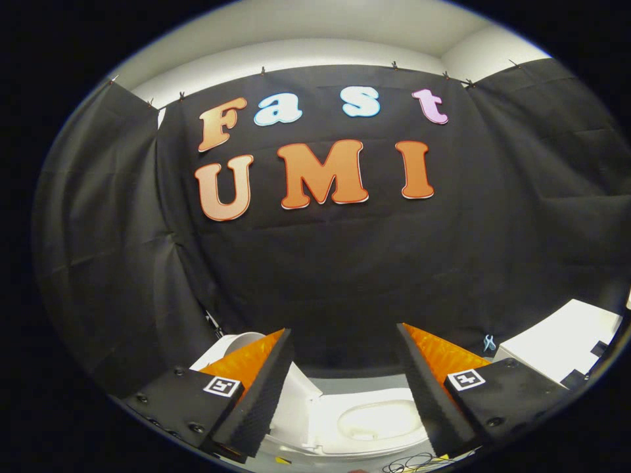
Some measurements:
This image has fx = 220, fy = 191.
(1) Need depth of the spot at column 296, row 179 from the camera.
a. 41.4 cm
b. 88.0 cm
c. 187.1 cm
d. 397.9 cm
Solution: b
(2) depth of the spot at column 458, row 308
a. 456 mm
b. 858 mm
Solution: b
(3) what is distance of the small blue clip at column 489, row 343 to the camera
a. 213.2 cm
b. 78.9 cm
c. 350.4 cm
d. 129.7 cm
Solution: b
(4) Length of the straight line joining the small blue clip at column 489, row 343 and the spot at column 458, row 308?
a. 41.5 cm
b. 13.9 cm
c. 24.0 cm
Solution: a
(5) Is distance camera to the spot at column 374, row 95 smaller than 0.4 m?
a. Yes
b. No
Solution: b
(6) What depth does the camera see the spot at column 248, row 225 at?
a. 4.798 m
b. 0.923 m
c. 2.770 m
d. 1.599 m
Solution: b
